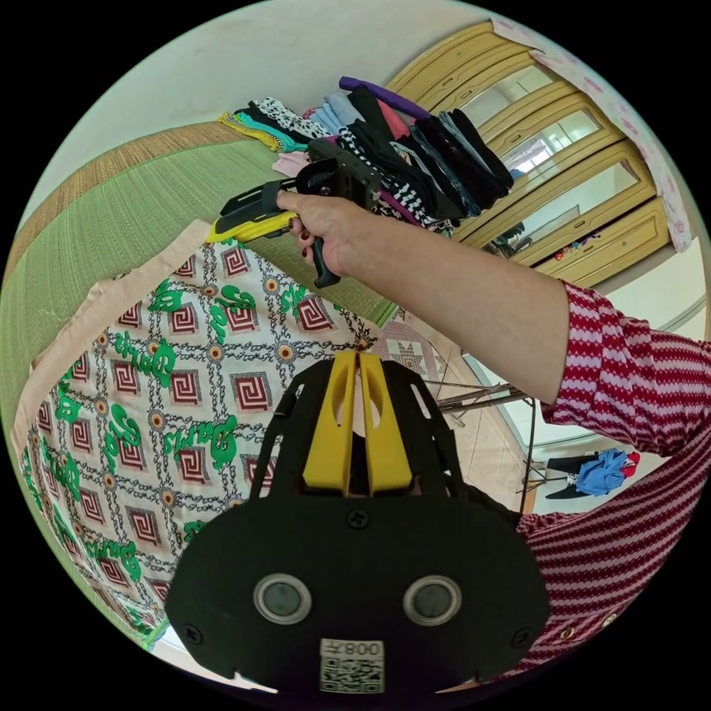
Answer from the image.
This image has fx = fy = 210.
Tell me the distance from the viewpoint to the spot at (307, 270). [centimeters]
Its depth is about 33.1 cm.
